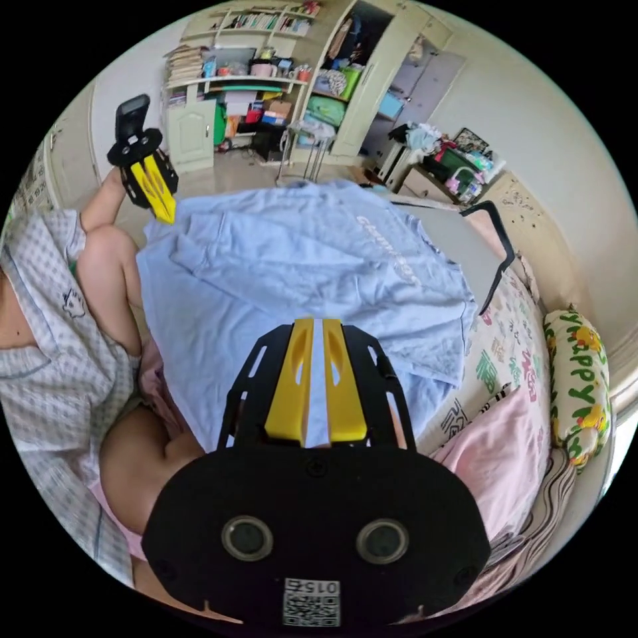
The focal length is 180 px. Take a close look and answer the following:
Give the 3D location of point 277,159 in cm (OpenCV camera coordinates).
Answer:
(-39.6, -157.1, 139.1)

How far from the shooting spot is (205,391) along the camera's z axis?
19.5 centimetres

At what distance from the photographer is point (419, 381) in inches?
10.59

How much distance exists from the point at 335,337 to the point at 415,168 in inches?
78.20

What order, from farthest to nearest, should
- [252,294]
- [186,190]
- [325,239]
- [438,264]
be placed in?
1. [186,190]
2. [438,264]
3. [325,239]
4. [252,294]

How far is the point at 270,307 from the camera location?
0.847ft

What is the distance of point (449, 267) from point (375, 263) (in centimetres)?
29.2

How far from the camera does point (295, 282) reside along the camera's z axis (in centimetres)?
28.5

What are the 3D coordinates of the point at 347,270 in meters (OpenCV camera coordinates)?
(0.053, -0.091, 0.327)

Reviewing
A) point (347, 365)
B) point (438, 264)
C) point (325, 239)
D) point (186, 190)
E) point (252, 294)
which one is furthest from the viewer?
point (186, 190)

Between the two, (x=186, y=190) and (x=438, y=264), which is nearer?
(x=438, y=264)

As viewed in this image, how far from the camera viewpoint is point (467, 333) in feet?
1.16

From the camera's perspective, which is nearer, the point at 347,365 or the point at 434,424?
the point at 347,365

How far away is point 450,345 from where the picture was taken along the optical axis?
0.32 m

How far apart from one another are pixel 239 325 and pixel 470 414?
1.545 feet

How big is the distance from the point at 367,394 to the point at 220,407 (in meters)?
0.20

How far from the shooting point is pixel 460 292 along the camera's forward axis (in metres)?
0.43

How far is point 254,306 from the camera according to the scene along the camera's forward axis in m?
0.25

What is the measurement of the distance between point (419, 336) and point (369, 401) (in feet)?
0.94

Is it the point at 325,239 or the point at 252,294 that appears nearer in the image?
the point at 252,294

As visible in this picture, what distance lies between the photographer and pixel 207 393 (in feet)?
0.64

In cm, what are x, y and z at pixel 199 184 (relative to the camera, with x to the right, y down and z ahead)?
(-97.0, -112.0, 109.7)

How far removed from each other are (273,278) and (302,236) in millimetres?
114
